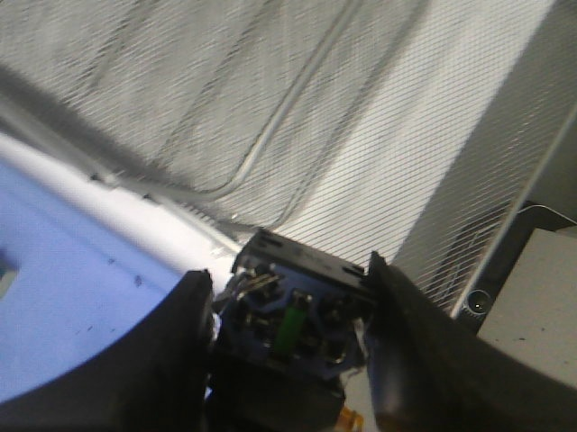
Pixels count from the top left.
The range from the camera to the spot at (70,352) is 15 inches.
The range from the camera to the spot at (171,258) is 15 inches.
The range from the camera to the spot at (551,294) is 30 inches.
The range from the camera to the spot at (150,409) is 3 inches.
The range from the camera to the spot at (29,195) is 15 inches.
The range from the camera to the spot at (300,301) is 4 inches.
